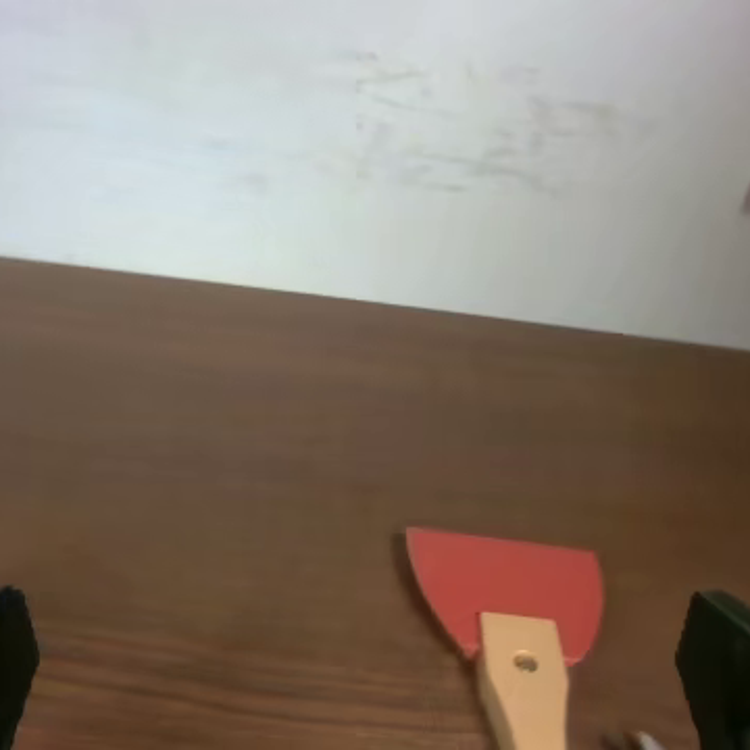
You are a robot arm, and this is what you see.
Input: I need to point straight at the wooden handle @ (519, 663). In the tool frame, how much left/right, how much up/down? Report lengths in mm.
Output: The gripper should go 72 millimetres right and 162 millimetres down.
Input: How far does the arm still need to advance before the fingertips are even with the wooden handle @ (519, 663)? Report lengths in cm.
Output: Looks like 13.9 centimetres.
